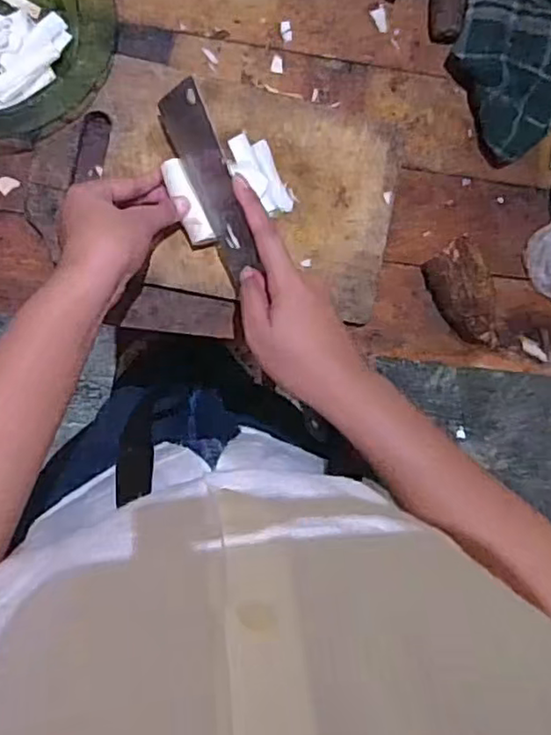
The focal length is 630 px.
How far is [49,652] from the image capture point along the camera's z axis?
0.679 ft

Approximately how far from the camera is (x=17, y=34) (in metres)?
0.45

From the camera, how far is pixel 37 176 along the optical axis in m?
0.48

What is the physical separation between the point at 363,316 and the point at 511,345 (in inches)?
5.91

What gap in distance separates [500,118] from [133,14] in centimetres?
32.7

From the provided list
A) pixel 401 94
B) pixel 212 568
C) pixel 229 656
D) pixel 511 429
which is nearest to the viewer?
pixel 229 656

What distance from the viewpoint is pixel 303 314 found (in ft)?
1.36

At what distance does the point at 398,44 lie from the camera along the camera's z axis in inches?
20.70

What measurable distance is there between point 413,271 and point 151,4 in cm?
32.6

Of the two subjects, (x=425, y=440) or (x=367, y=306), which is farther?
(x=367, y=306)

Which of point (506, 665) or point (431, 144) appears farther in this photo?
point (431, 144)

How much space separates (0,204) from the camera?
0.50 metres

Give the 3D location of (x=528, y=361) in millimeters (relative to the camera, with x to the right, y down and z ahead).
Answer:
(233, -9, 589)

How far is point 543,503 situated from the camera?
4.785ft

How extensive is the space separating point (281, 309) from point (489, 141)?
0.27m

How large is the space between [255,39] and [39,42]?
0.590ft

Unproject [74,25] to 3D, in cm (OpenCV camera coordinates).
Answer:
(-16.5, -27.9, 47.0)

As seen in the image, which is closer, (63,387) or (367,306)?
(63,387)

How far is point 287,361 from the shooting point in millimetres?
411

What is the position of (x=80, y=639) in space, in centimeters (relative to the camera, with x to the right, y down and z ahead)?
(-6.1, 8.2, 21.0)

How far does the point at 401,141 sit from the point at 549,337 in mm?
227

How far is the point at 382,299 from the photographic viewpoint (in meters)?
0.56

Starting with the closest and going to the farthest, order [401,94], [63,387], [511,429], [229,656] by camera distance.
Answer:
[229,656] < [63,387] < [401,94] < [511,429]
